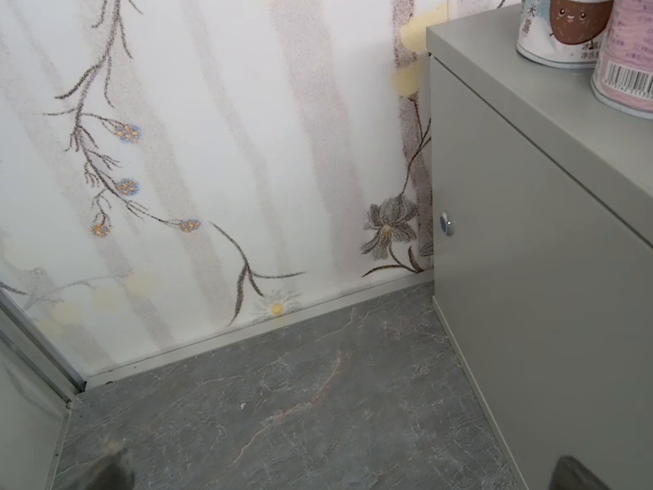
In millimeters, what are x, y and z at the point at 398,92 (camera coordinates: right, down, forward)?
(88, -173, 503)

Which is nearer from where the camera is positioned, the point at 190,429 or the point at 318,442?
the point at 318,442

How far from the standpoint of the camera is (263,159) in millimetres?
511

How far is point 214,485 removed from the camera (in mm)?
473

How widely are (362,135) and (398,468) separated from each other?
14.05 inches

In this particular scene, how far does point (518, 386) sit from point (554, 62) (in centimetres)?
24.5

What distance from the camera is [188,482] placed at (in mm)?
482

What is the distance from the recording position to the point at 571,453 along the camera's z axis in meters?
0.300

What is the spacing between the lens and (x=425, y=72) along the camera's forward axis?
1.630ft

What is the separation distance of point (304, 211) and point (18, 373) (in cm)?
41.5

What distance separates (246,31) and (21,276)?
38.7cm

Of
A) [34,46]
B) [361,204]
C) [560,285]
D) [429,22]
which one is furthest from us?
[361,204]

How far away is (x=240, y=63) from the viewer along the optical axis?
1.456 ft

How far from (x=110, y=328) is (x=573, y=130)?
0.601m

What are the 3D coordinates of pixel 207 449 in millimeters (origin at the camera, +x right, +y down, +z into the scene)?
(-138, 222, 504)

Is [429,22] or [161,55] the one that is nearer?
[161,55]

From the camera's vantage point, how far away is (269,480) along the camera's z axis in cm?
46.7

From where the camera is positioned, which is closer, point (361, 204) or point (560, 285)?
point (560, 285)

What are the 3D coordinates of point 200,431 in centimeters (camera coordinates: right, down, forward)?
(-15.2, 20.9, 52.1)

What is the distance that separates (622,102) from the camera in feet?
0.700

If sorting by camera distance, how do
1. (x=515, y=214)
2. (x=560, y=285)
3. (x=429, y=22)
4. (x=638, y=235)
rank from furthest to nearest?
(x=429, y=22) > (x=515, y=214) > (x=560, y=285) > (x=638, y=235)

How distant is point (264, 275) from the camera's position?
61.2 cm

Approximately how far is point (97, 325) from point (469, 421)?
1.626 feet
